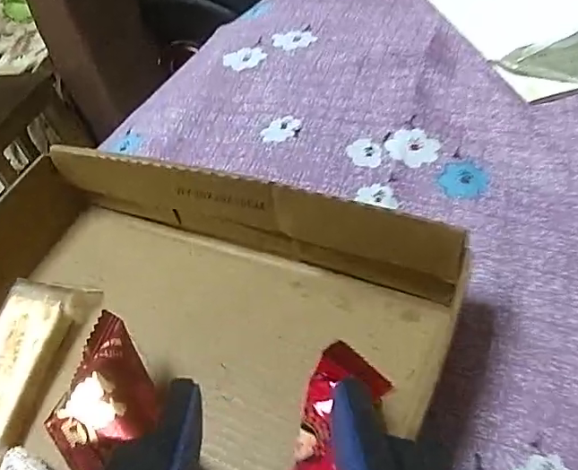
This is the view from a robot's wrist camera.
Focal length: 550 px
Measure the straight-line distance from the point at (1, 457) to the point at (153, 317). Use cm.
8.7 cm.
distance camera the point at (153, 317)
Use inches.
8.7 in.
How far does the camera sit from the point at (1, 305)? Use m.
0.242 m.
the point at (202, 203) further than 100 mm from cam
Yes.
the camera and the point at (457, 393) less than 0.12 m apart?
No.
